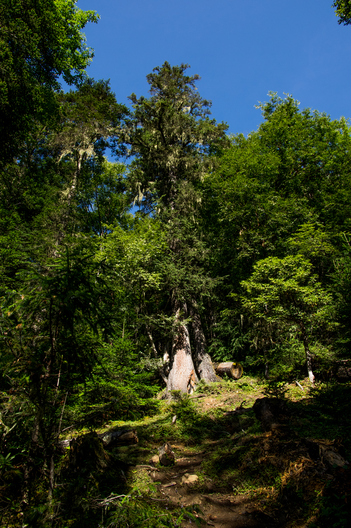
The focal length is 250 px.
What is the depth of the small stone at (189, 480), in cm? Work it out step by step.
Endpoints: (181, 478), (198, 478)
Actual size ≈ 27.6 cm
Apparent size = 198 − 181 = 17 px
Distance from the camera = focal length × actual size / apparent size = 250 × 27.6 / 17 = 405.9 cm
